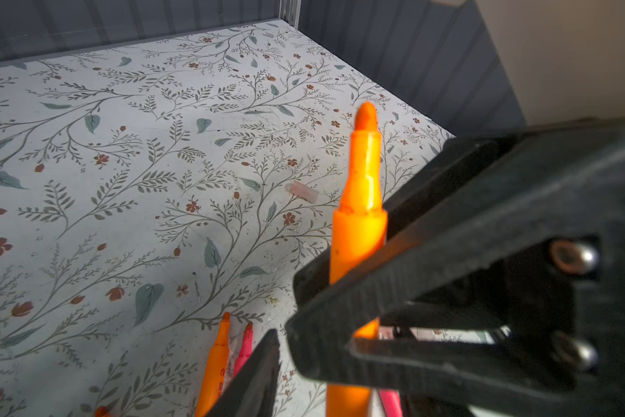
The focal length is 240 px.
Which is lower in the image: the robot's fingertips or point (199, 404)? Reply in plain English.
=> In the image, point (199, 404) appears lower than the robot's fingertips.
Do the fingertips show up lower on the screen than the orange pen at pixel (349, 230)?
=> Yes.
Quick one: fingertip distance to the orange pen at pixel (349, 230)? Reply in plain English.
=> Measured at the fingertips, my distance to the orange pen at pixel (349, 230) is 2.1 in.
